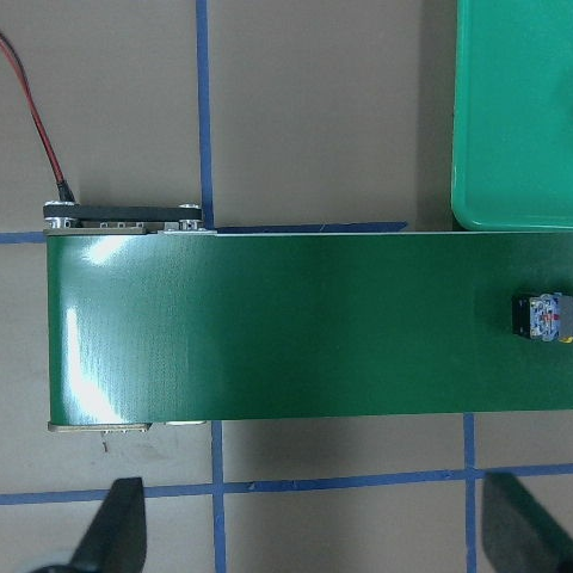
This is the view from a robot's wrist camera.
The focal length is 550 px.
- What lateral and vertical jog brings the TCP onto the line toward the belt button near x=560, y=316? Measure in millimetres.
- Right by 217 mm, up by 4 mm
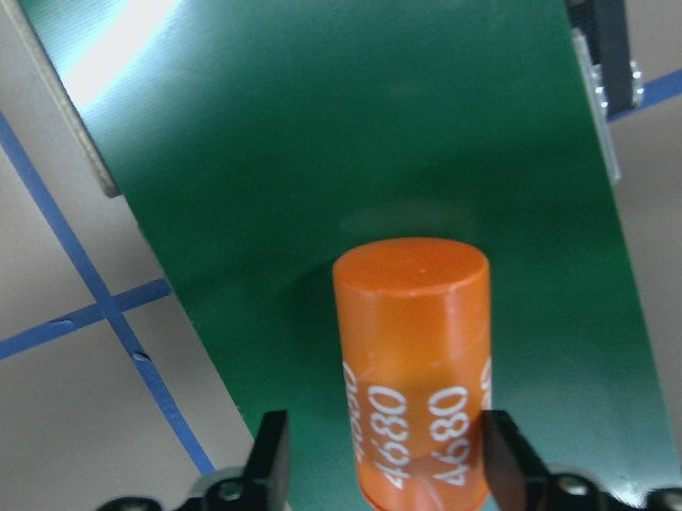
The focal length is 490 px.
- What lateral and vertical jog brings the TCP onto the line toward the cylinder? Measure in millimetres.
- Right by 7 mm, up by 35 mm
